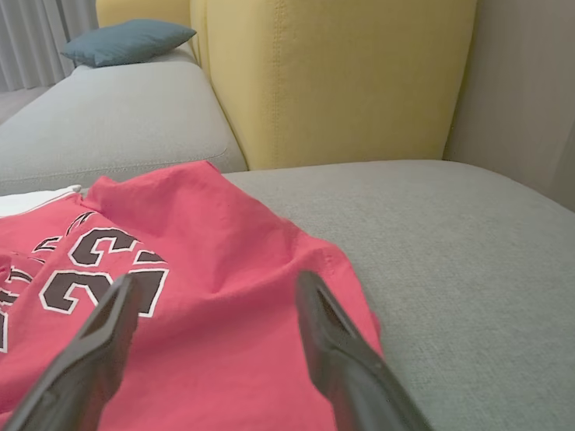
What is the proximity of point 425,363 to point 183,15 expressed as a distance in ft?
9.178

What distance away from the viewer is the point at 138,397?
0.626 ft

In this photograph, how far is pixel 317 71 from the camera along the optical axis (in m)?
0.574

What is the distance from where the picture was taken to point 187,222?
11.83 inches

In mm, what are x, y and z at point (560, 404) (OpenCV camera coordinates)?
(142, 99, 216)

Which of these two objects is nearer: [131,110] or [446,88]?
[446,88]

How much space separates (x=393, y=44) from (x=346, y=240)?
14.22 inches

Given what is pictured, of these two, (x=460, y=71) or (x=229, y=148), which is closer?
(x=460, y=71)

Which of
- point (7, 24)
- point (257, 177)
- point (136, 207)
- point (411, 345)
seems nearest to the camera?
point (411, 345)

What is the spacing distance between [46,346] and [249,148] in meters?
0.569

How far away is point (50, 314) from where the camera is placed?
207 millimetres

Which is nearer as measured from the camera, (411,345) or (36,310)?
(36,310)

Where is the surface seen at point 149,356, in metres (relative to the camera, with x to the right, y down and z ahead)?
(-0.078, 0.081, 0.206)

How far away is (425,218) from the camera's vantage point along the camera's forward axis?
0.384 m

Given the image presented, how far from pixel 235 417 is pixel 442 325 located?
0.478 ft

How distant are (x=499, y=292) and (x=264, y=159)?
0.436m

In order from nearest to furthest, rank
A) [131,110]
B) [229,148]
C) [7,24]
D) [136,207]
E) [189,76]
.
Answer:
1. [136,207]
2. [229,148]
3. [131,110]
4. [189,76]
5. [7,24]

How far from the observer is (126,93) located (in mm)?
979

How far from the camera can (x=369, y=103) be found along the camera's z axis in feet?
2.002

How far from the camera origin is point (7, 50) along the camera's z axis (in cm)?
303.3

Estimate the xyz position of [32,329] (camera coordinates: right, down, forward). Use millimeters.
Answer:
(-148, 66, 196)

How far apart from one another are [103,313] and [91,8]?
3.870 m

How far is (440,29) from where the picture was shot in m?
0.591
